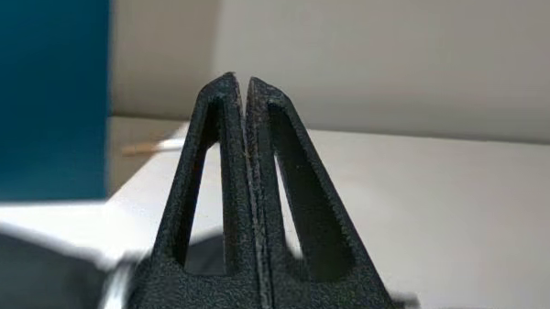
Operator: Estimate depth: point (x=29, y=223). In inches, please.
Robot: 15.1 in
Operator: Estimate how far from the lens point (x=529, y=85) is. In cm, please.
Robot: 52.1 cm
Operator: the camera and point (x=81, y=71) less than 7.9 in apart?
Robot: Nope
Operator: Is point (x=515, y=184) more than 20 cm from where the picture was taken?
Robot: Yep
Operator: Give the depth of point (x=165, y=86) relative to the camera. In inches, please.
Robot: 18.9 in
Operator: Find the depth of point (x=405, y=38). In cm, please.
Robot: 47.2 cm
